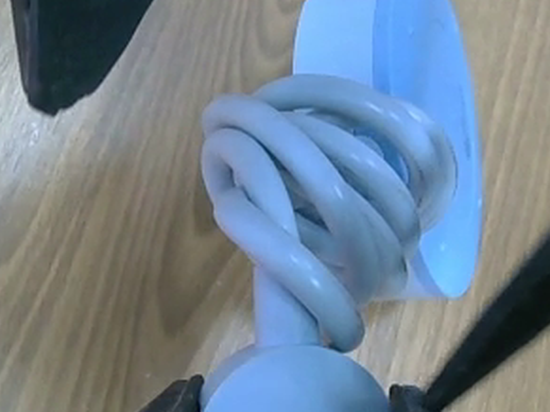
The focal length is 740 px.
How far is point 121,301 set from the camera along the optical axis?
0.24 metres

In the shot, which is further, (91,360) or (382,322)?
(382,322)

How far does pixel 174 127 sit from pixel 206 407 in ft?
0.49

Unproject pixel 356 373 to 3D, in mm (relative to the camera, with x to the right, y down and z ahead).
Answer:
(14, 29, 126)

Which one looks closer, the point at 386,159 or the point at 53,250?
the point at 386,159

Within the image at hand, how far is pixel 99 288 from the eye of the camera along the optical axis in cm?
23.6

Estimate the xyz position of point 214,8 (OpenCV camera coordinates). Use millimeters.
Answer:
(-21, -68, 275)

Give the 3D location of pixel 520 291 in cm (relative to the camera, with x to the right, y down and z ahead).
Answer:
(3.1, 1.1, 9.2)

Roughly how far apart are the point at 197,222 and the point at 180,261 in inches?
0.59

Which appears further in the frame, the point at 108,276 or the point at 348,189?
the point at 108,276

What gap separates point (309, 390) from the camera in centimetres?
12.4

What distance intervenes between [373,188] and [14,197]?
13.3 cm

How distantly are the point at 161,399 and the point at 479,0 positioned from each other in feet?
0.79

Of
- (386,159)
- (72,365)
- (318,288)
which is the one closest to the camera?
(318,288)

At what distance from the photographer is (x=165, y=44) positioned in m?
0.27

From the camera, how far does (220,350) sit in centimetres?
24.2

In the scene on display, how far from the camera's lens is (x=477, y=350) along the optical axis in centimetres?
10.1

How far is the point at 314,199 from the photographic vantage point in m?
0.14

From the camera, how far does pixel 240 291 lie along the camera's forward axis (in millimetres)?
249

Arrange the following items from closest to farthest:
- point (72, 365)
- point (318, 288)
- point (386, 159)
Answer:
point (318, 288) < point (386, 159) < point (72, 365)

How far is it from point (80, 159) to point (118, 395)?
0.250ft

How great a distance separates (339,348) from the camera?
0.430ft
